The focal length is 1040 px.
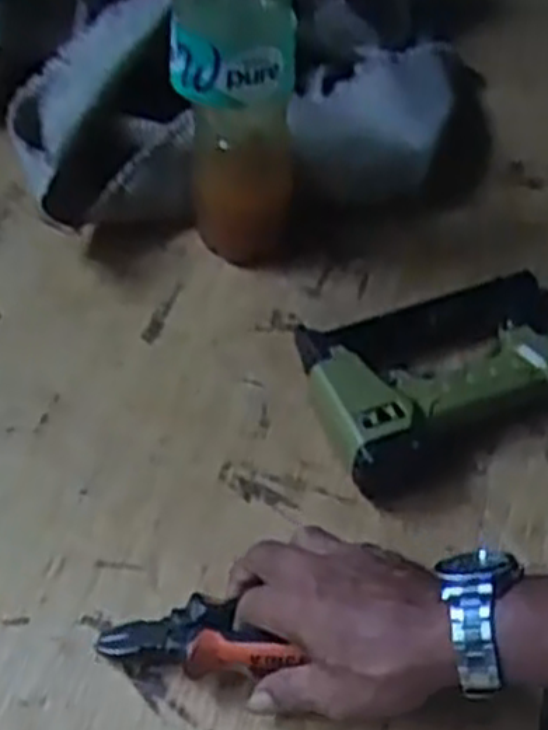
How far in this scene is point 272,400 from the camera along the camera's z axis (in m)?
0.709

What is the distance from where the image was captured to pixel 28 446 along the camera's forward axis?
68.7cm

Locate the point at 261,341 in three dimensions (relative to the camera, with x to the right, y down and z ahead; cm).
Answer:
(-0.9, -1.7, 75.0)

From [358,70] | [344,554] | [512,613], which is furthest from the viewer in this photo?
[358,70]

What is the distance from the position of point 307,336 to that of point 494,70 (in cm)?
38.0

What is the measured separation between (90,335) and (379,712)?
0.372 metres

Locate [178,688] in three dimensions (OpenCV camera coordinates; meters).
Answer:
(-0.053, 0.181, 0.568)

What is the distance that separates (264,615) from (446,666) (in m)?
0.104

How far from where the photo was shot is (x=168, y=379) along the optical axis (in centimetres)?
73.3

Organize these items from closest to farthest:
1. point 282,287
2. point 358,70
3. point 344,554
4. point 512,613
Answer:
1. point 512,613
2. point 344,554
3. point 282,287
4. point 358,70

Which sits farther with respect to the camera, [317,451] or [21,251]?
[21,251]

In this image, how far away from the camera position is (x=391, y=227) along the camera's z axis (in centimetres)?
81.5

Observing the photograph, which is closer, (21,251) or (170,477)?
(170,477)

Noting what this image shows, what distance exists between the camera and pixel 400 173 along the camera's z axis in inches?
33.21

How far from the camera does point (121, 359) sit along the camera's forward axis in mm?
746

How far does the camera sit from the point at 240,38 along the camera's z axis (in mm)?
673

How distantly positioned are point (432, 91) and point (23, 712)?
1.950 feet

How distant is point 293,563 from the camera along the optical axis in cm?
54.5

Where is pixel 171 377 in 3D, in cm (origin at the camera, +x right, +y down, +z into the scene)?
(-7.2, 0.9, 73.4)

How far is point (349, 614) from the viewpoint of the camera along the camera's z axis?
0.504 meters

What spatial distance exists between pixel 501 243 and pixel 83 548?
41.6 cm

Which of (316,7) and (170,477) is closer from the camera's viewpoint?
(170,477)

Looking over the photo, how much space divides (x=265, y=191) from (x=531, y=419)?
0.257 meters
